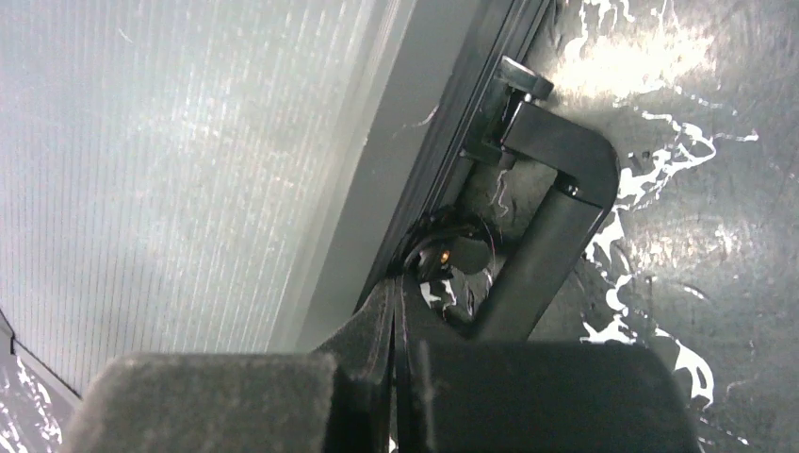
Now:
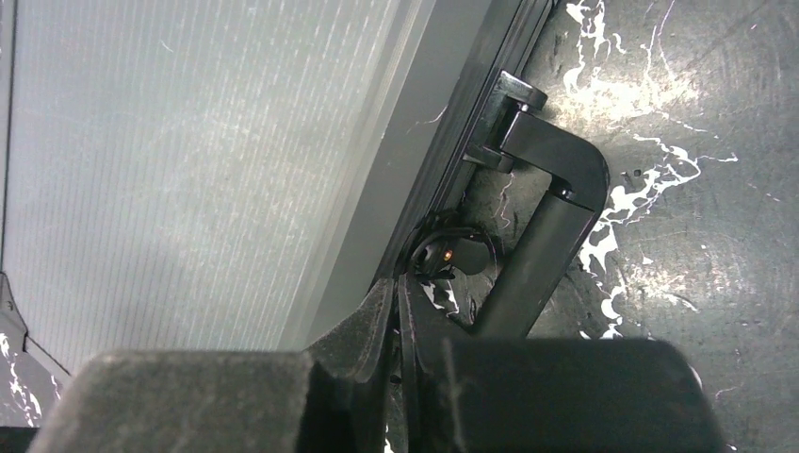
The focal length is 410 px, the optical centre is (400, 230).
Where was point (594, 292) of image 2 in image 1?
[598, 282]
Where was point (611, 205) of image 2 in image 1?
[617, 192]
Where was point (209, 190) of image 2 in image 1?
[183, 196]
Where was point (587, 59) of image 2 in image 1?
[591, 29]
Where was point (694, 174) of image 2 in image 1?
[709, 154]
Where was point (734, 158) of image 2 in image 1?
[755, 135]
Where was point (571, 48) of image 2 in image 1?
[573, 17]
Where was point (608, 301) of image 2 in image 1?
[613, 291]
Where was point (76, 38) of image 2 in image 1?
[25, 27]
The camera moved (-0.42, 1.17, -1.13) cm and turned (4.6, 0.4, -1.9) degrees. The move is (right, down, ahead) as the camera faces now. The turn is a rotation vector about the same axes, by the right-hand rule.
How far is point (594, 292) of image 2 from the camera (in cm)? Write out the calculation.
Same point in image 1: (598, 282)
Lens distortion: small
Corrected for the turn = (598, 282) rotated by (-4.6, -0.4, 1.9) degrees = (595, 322)
Parallax in y = 322 − 292 = 30 px
Pixels from centre = 322 − 230 = 92 px
Depth = (focal length × move down − pixels from centre × move ahead) ÷ parallax = (410 × 1.17 − 92 × (-1.13)) ÷ 30 = (479.7 − (-103.96)) ÷ 30 = 583.66 ÷ 30 = 19.5 cm
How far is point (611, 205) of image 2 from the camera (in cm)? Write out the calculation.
Same point in image 1: (617, 192)
Lens distortion: small
Corrected for the turn = (617, 192) rotated by (-4.6, -0.4, 1.9) degrees = (613, 232)
Parallax in y = 232 − 205 = 27 px
Pixels from centre = 232 − 230 = 2 px
Depth = (focal length × move down − pixels from centre × move ahead) ÷ parallax = (410 × 1.17 − 2 × (-1.13)) ÷ 27 = (479.7 − (-2.26)) ÷ 27 = 481.96 ÷ 27 = 17.9 cm
